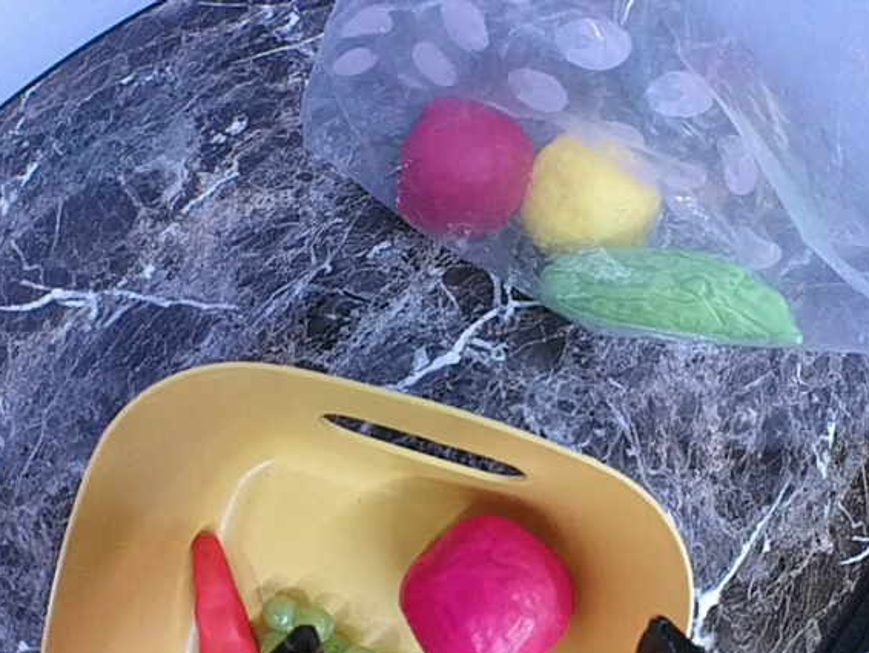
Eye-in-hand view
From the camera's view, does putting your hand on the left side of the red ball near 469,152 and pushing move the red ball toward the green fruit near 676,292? yes
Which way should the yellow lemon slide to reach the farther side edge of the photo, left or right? left
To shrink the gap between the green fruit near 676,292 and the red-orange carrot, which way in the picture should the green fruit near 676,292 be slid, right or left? left
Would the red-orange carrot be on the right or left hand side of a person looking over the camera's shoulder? left
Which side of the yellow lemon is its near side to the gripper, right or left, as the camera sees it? left
